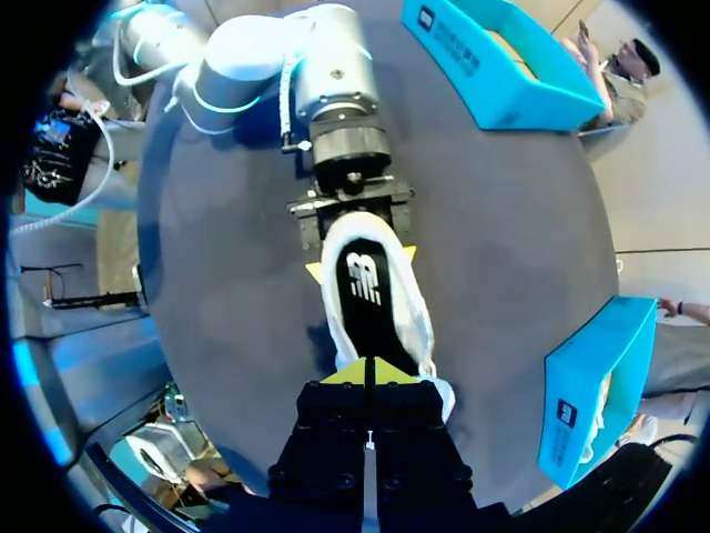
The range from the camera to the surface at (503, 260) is 0.306 m.
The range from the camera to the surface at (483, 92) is 0.245 m.
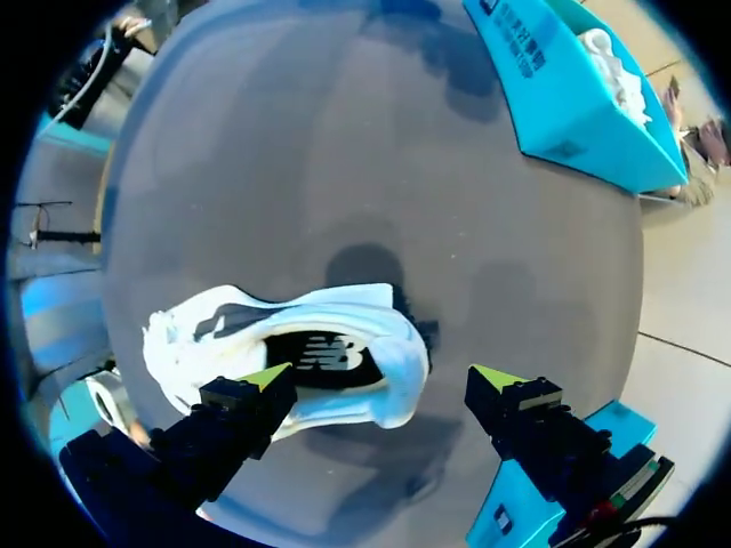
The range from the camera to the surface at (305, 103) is 0.194 m.
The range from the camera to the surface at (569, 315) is 0.234 m.
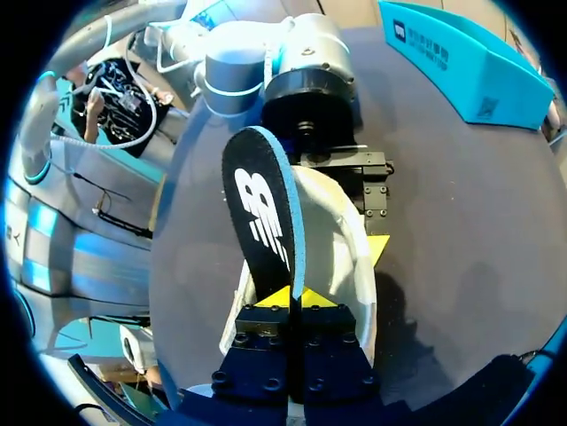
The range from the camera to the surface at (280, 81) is 0.103 m.
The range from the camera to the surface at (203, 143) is 0.368 m.
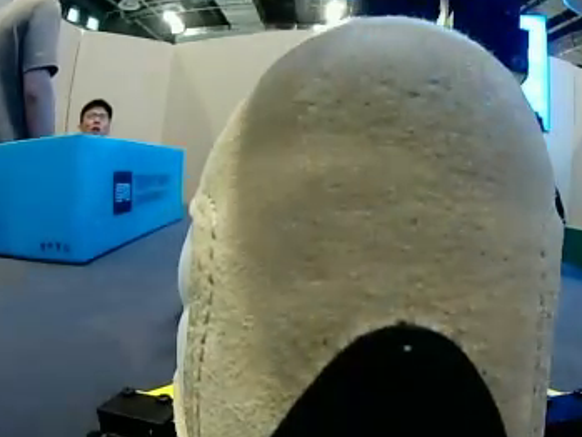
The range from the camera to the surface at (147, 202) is 0.525 m.
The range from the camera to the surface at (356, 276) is 0.058 m.
